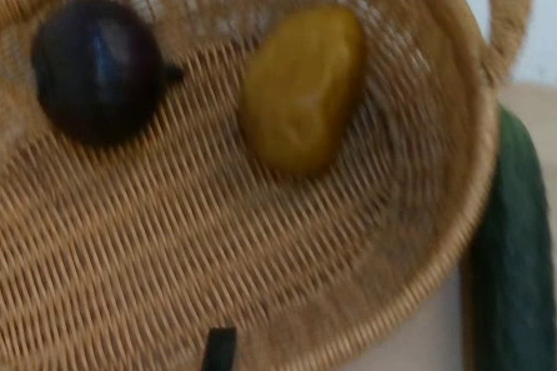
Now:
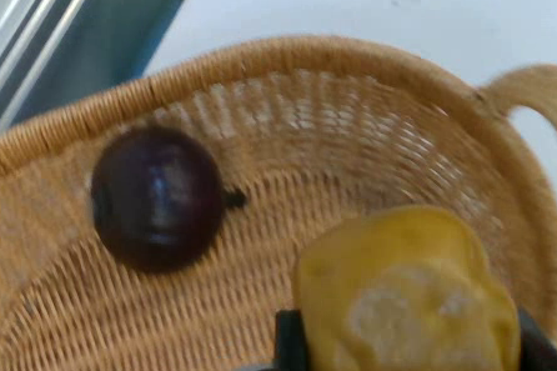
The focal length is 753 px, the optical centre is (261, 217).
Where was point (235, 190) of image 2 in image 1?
[172, 65]
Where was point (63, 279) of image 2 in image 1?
[15, 174]
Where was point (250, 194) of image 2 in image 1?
[187, 68]
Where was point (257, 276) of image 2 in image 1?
[204, 142]
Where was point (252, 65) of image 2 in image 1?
out of view
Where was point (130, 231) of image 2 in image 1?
[75, 98]
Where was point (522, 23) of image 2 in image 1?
out of view
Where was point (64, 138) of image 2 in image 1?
out of view
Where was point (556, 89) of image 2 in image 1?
out of view
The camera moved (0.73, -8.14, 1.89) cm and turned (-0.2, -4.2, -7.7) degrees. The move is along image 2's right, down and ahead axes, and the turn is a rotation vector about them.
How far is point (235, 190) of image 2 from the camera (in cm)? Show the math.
Same point in image 1: (172, 65)
Lens distortion: small
Corrected for the turn = (172, 65) rotated by (0.2, 4.2, 7.7) degrees = (249, 56)
Shift in y = 56 − 190 = -134 px
Pixels from centre = 56 − 217 = -161 px
Depth = (focal length × move down − pixels from centre × move ahead) / shift = (753 × (-8.14) − (-161) × 1.89) / (-134) = (-6129.42 − (-304.29)) / (-134) = -5825.13 / (-134) = 43.5 cm
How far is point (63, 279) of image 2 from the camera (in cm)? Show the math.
Same point in image 1: (15, 174)
Lens distortion: small
Corrected for the turn = (15, 174) rotated by (0.2, 4.2, 7.7) degrees = (82, 144)
Shift in y = 144 − 279 = -135 px
Pixels from centre = 144 − 217 = -73 px
Depth = (focal length × move down − pixels from centre × move ahead) / shift = (753 × (-8.14) − (-73) × 1.89) / (-135) = (-6129.42 − (-137.97)) / (-135) = -5991.45 / (-135) = 44.4 cm
